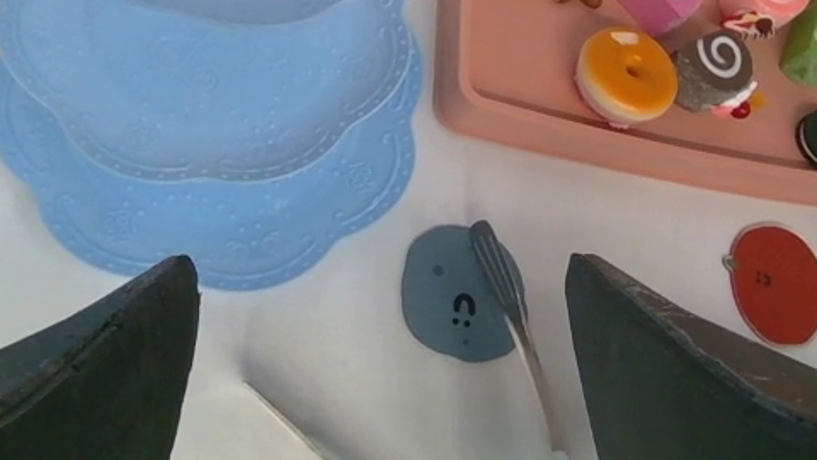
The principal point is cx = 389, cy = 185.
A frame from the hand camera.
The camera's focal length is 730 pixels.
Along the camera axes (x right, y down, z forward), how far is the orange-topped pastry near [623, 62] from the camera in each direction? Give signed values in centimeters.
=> 15.6, -8.2, 48.9
